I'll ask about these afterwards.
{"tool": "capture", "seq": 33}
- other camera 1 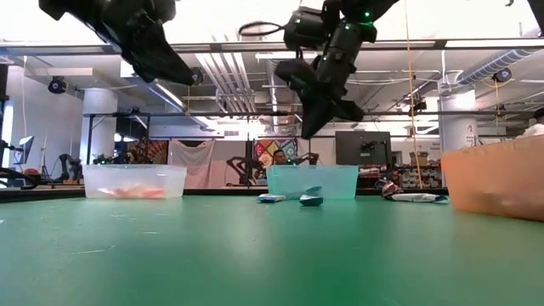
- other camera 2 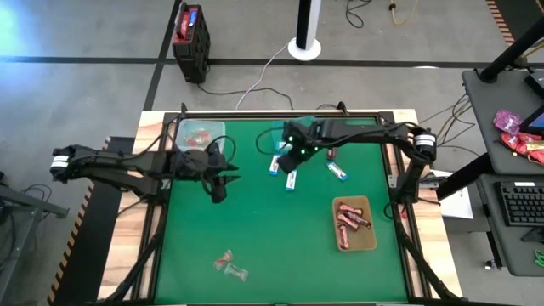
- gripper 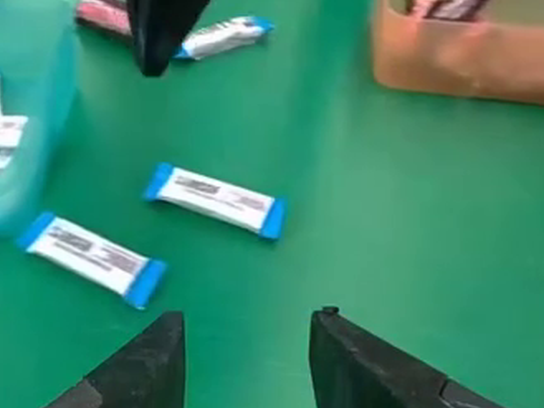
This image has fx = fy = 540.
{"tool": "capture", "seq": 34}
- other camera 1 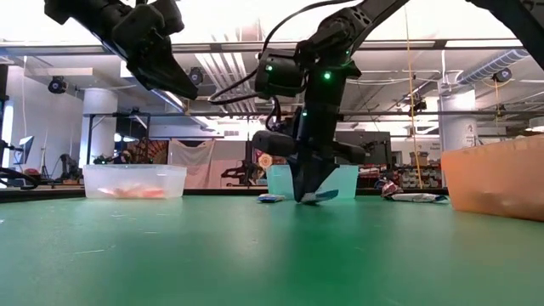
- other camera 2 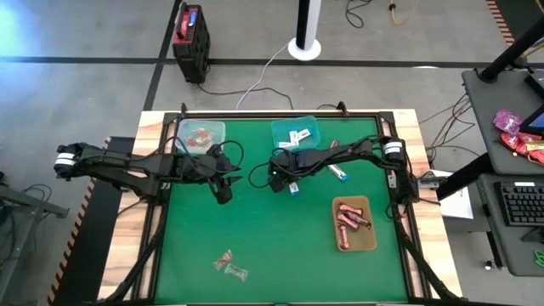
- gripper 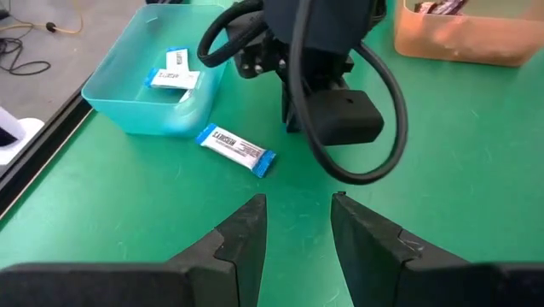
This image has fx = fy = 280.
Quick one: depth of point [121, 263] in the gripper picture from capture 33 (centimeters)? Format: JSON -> {"answer_cm": 31.5}
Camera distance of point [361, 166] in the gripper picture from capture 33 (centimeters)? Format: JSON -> {"answer_cm": 39.9}
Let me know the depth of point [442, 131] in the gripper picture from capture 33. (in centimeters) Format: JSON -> {"answer_cm": 43.0}
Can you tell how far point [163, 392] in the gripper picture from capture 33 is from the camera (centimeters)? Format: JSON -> {"answer_cm": 7.4}
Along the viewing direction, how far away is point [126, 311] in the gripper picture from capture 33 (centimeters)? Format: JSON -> {"answer_cm": 30.6}
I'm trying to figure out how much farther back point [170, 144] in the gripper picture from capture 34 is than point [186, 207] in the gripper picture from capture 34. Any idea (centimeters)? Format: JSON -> {"answer_cm": 4.6}
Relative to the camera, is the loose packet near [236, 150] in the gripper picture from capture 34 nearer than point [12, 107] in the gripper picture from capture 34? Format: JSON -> {"answer": true}
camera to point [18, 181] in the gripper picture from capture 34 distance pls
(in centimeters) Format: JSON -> {"answer_cm": 31.0}
